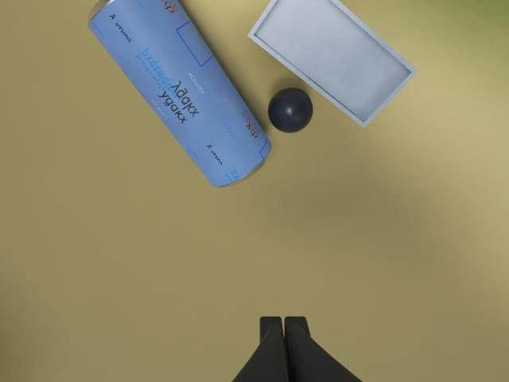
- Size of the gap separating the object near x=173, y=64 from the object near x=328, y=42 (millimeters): 25 mm
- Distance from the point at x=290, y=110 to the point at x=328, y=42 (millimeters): 53 mm
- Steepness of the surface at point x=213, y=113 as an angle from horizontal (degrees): 29°
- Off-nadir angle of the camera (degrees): 31°
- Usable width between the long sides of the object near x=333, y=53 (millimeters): 44 mm
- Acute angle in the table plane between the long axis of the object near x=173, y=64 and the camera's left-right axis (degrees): 57°
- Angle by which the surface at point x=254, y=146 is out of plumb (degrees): 37°
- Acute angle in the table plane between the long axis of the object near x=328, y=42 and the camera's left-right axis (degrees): 36°
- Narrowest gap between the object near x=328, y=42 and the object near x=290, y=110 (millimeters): 6 mm
